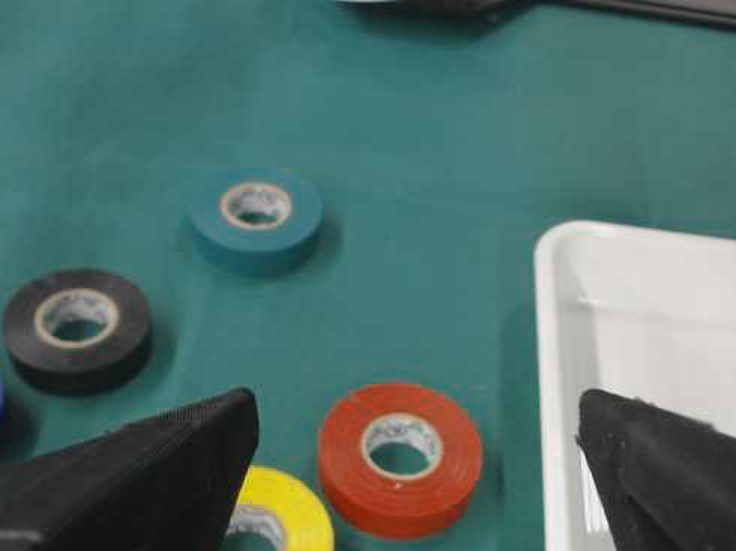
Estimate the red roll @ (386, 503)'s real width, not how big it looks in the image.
approx. 3 inches
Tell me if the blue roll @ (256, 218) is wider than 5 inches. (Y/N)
N
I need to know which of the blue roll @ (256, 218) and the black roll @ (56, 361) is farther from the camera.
the blue roll
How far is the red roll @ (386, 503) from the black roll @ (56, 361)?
approx. 6 inches
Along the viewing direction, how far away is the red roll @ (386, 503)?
approx. 16 inches
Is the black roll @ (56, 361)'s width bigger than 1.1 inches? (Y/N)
Y
